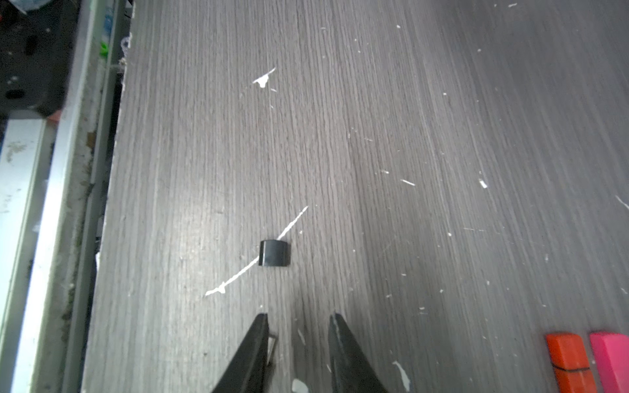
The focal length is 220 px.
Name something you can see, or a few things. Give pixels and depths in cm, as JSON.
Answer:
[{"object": "grey wood-grain counter", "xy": [442, 136], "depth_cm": 16.7}, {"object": "small black plastic USB cap", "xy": [274, 252], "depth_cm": 13.2}]

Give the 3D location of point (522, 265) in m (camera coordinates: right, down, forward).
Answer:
(0.149, 0.042, 0.149)

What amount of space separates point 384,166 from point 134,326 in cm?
18.0

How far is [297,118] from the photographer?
16.1cm

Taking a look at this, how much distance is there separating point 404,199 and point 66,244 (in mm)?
217

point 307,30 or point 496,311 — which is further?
point 307,30

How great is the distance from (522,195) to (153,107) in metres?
0.27

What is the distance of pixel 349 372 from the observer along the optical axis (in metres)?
0.07

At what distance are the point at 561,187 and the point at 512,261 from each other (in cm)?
7.2

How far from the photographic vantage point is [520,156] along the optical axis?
0.552ft

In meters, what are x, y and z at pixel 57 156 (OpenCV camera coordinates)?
(-0.156, -0.025, 0.140)

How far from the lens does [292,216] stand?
0.14m

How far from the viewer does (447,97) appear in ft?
0.58

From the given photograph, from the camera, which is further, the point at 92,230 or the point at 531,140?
the point at 531,140

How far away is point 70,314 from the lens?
0.13 meters

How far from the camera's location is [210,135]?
15.3 cm

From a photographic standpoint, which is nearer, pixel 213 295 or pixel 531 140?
pixel 213 295

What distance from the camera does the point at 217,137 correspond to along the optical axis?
0.15 meters
